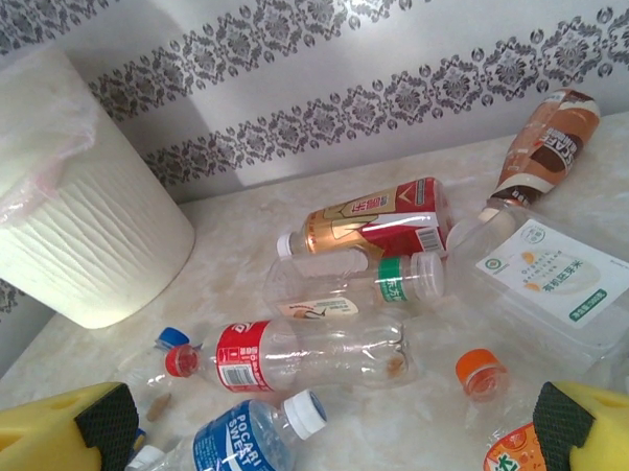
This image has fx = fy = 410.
**Question:** In a left-right mirrored copy of the photo, which side of the green-label bottle at (x=345, y=285) is the blue-label bottle at (x=236, y=446) on, left or right?
**Answer:** right

**Question:** Making a two-panel strip of the red-and-gold bottle at (x=376, y=225) and the orange-label bottle at (x=517, y=457) arranged as they are in the photo, which panel goes on the right, the orange-label bottle at (x=517, y=457) or the red-and-gold bottle at (x=376, y=225)?
**Answer:** the orange-label bottle

**Question:** Suppose the red-and-gold bottle at (x=376, y=225) slid a tiny bit right within the picture. Would its on-screen distance from the white label at (x=554, y=275) grow?
**Answer:** no

**Question:** Numbering them 1 and 2 from the left in this photo, which gets number 1, the white label at (x=554, y=275) or the red-label bottle at (x=302, y=354)?
**Answer:** the red-label bottle

**Question:** To drag a selection box from the center of the green-label bottle at (x=345, y=285) to the center of the orange-label bottle at (x=517, y=457) in top-origin pixel coordinates, would the y displacement be negative or positive?
**Answer:** positive

**Question:** Of the two sideways gaps around the orange-label bottle at (x=517, y=457), is the gap to the left border the larger one?
**Answer:** yes

